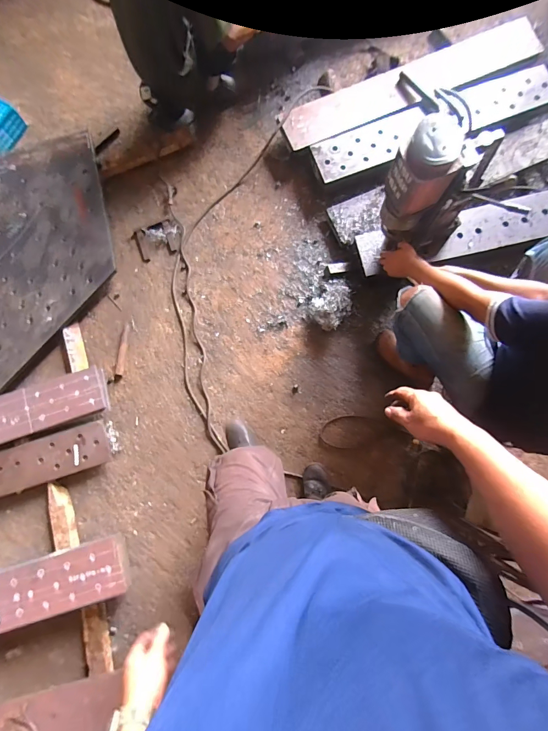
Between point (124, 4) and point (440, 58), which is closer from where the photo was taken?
point (124, 4)

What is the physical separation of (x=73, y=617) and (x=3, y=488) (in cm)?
57.8

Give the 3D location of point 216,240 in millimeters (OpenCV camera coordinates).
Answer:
(-260, -562, 1531)

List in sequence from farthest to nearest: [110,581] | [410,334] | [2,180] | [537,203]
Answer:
[2,180] → [537,203] → [110,581] → [410,334]

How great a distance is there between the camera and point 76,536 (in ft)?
4.383

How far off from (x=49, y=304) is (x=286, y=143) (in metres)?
1.227

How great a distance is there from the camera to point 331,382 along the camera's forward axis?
55.81 inches

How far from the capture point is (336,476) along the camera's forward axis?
1.307 metres

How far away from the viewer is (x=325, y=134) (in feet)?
4.754

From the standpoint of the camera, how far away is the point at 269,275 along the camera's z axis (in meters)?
1.490

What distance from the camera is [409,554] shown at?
0.394 m

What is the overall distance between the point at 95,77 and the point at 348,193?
1.353 m

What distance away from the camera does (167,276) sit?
59.05 inches

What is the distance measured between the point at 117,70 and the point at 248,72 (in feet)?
2.068

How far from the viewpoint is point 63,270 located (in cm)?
143.6

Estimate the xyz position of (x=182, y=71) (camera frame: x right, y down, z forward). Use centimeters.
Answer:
(-36.1, -116.3, 135.7)

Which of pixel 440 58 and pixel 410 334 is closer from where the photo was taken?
pixel 410 334

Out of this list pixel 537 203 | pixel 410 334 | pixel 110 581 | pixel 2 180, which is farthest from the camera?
pixel 2 180

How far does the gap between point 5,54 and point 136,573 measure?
250.4 cm

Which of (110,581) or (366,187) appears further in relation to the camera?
(366,187)

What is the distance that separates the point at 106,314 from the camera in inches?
58.14

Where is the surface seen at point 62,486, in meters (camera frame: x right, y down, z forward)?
(-0.856, 0.493, 1.357)

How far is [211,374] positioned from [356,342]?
2.101 feet
